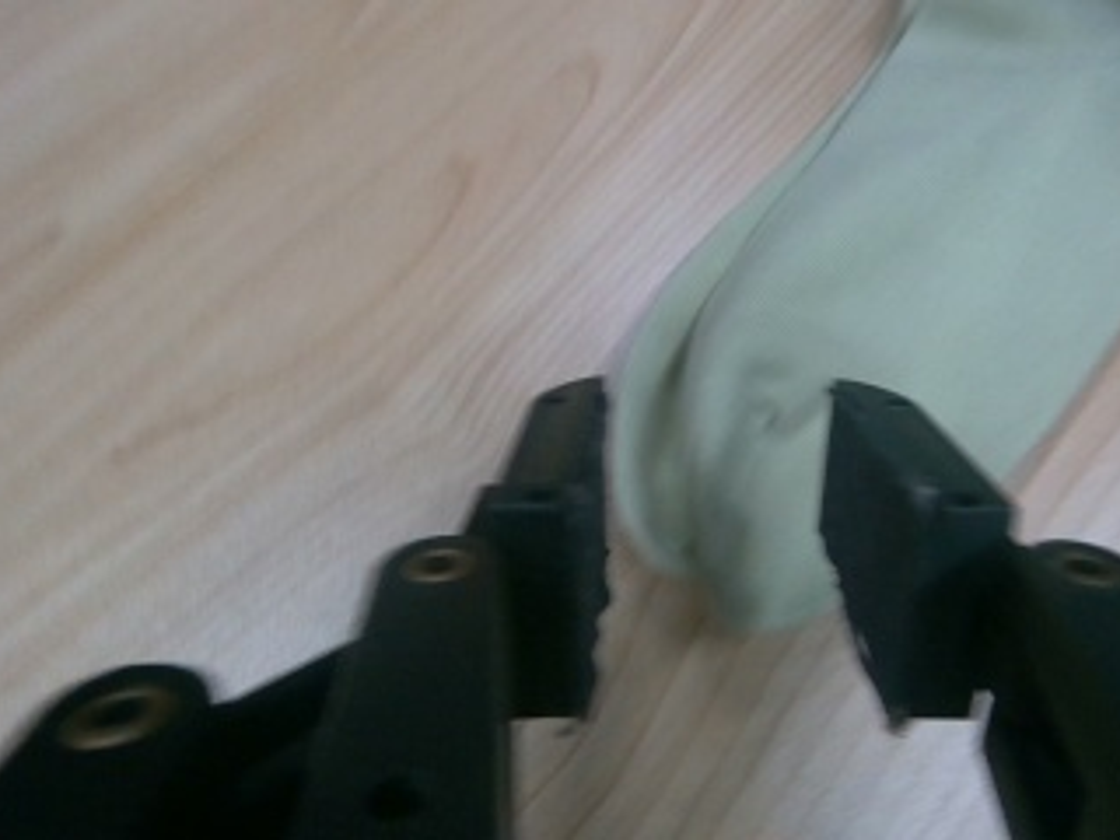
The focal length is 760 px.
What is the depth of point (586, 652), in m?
0.083
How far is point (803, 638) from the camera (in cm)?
13.6
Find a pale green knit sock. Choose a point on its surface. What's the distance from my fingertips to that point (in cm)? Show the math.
Where the fingertips would meet: at (712, 471), depth ≈ 11.4 cm
Pale green knit sock: at (943, 257), depth ≈ 15.7 cm
Ahead = object depth - fingertip depth = 15.7 - 11.4 = 4.3 cm
Right of the fingertips ≈ 5.2 cm
Down from the fingertips ≈ -4.1 cm
Straight-line distance = √(ahead² + right² + down²) = √(4.3² + 5.2² + (-4.1)²) = 7.9 cm
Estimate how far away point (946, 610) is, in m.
0.076
